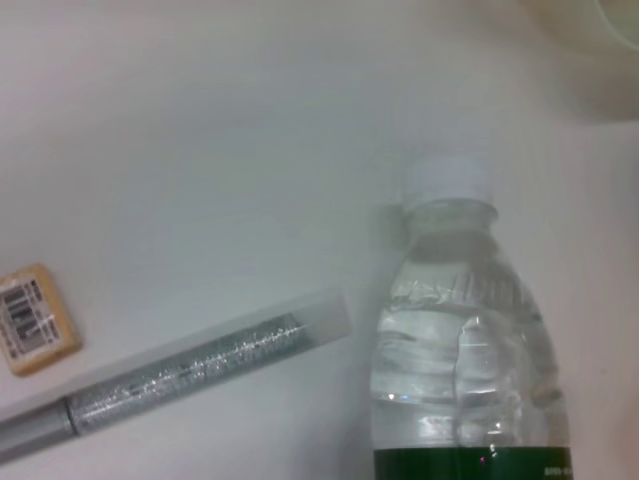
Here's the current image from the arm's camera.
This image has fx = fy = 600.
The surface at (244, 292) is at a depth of 226 mm.
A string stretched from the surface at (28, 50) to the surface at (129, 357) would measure 134 mm.
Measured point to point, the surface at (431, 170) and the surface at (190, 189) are 94 mm apart.
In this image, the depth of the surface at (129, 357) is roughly 212 mm.
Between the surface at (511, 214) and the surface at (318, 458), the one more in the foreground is the surface at (318, 458).
